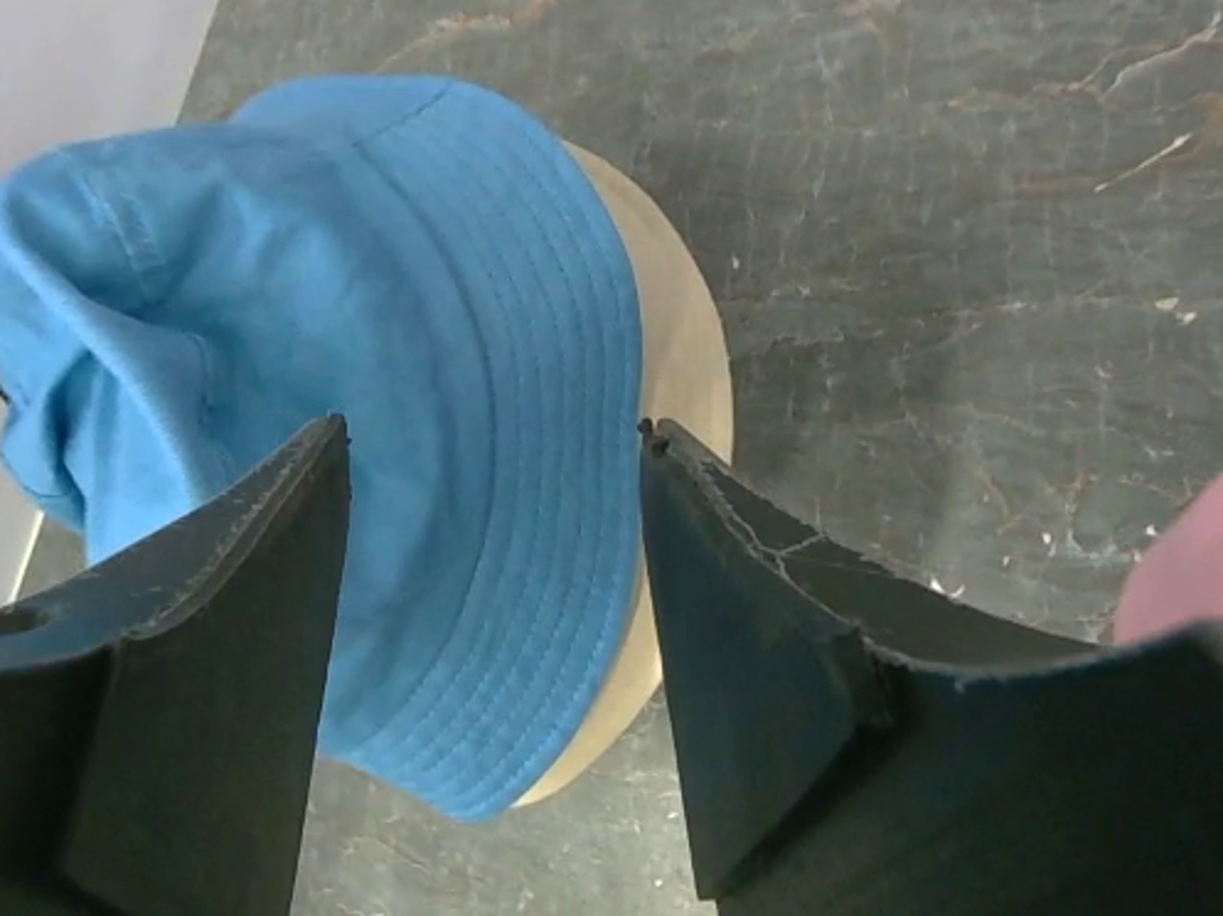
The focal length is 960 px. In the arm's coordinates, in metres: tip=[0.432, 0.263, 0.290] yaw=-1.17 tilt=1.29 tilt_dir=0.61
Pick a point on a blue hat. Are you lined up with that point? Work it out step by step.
Blue hat: pixel (387, 252)
Where the gripper would land, going straight down: (901, 578)
Offset right in the image ~ -0.069 m
Offset up in the image ~ 0.070 m
Image right, in the arm's axes = (cos(yaw), sin(yaw)) = (cos(-1.17), sin(-1.17)) = (0.390, -0.921)
Image up, in the arm's axes = (-sin(yaw), cos(yaw)) = (0.921, 0.390)
Move = offset right * image right + offset up * image up = -0.069 * (0.390, -0.921) + 0.070 * (0.921, 0.390) = (0.038, 0.091) m
Goal = tip + move = (0.432, 0.263) + (0.038, 0.091) = (0.470, 0.354) m
Distance to move = sqrt(0.038**2 + 0.091**2) = 0.099 m
Lined up (within 0.02 m)? 0.099 >= 0.02, so no
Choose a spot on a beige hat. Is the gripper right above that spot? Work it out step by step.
Beige hat: pixel (687, 387)
Where the gripper would land, going straight down: (901, 578)
Offset right in the image ~ -0.028 m
Offset up in the image ~ 0.050 m
Image right, in the arm's axes = (cos(yaw), sin(yaw)) = (cos(-1.17), sin(-1.17)) = (0.390, -0.921)
Image up, in the arm's axes = (-sin(yaw), cos(yaw)) = (0.921, 0.390)
Move = offset right * image right + offset up * image up = -0.028 * (0.390, -0.921) + 0.050 * (0.921, 0.390) = (0.035, 0.045) m
Goal = tip + move = (0.432, 0.263) + (0.035, 0.045) = (0.467, 0.308) m
Distance to move = sqrt(0.035**2 + 0.045**2) = 0.057 m
Lined up (within 0.02 m)? 0.057 >= 0.02, so no
